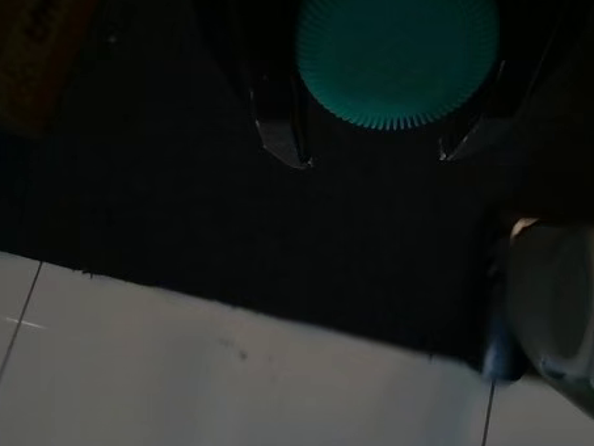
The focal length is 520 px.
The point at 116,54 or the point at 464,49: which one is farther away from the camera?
point at 116,54
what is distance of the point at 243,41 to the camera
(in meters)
0.068
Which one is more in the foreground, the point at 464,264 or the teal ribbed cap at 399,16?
teal ribbed cap at 399,16
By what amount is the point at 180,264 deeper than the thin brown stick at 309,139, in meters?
no thin brown stick in this image
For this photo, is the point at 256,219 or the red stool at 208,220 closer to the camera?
not visible
